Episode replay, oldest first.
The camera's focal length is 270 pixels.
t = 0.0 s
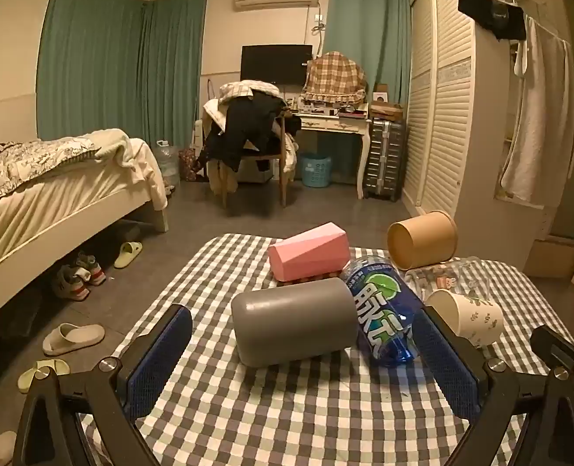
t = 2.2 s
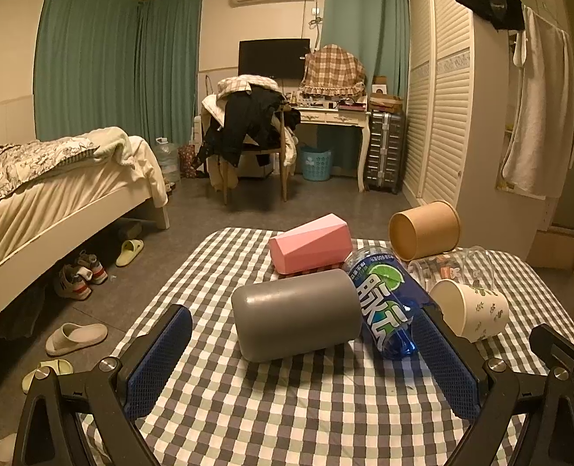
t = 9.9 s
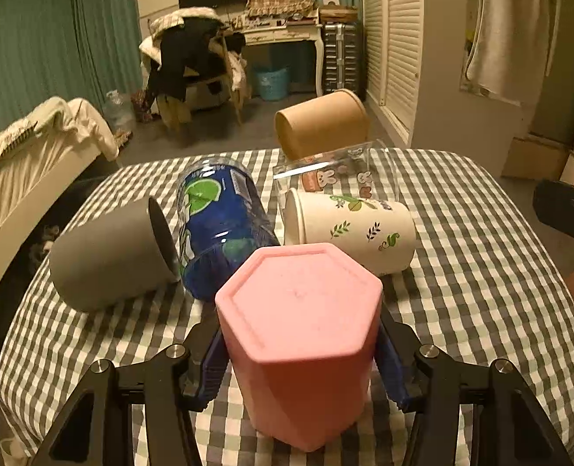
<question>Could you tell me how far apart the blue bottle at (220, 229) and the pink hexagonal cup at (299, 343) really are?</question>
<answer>My estimate is 10.2 cm.</answer>
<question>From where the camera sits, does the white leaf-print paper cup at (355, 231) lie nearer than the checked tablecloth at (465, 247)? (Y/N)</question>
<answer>Y.</answer>
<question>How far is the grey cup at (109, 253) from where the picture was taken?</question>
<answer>Around 15.6 cm.</answer>
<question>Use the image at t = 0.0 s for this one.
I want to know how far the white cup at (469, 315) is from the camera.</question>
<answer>20.1 cm.</answer>
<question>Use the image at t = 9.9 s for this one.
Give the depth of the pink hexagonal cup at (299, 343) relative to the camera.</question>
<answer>6.6 cm.</answer>
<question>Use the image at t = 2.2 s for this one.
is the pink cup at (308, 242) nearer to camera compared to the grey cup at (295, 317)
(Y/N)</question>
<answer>N.</answer>
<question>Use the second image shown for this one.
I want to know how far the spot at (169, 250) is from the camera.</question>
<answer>The camera is 138.2 cm from the spot at (169, 250).</answer>
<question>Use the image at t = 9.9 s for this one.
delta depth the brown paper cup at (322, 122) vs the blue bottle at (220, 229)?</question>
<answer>It's 11.5 cm farther away.</answer>
